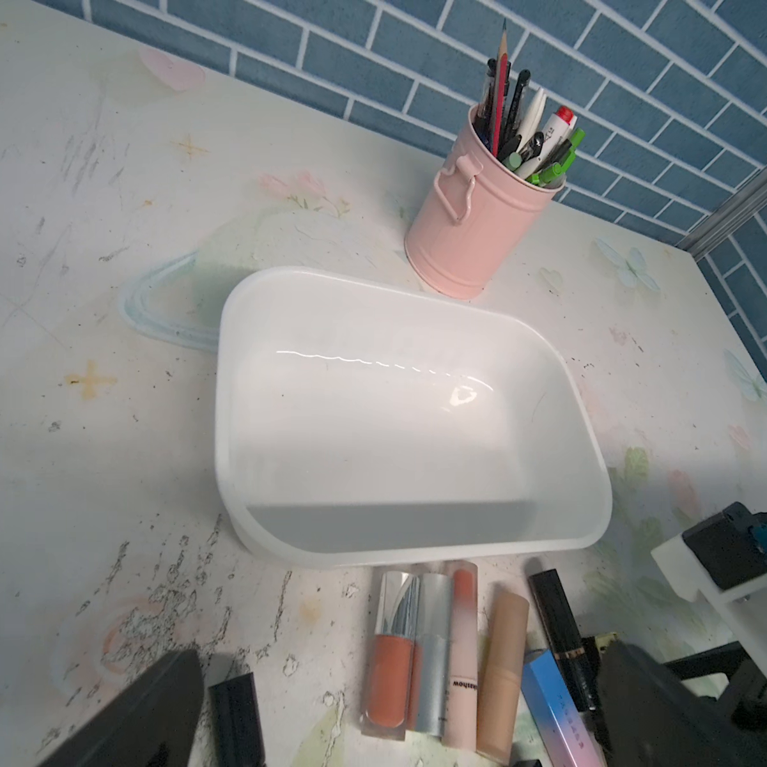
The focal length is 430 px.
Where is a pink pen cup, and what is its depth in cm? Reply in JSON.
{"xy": [484, 206], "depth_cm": 33.6}
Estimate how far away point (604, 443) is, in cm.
41.2
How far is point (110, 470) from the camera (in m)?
0.225
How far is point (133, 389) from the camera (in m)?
0.247
